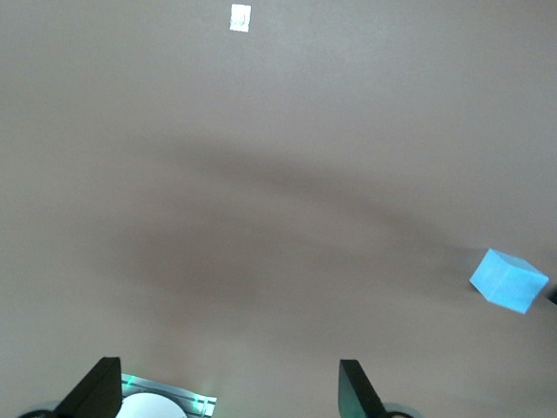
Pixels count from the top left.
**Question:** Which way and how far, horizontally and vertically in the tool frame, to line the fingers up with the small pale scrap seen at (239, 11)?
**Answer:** It's 0.9 centimeters left and 30.6 centimeters up.

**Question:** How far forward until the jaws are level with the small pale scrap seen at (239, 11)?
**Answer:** Roughly 32.9 centimeters ahead of the tips.

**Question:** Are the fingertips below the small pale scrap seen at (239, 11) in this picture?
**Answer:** Yes.

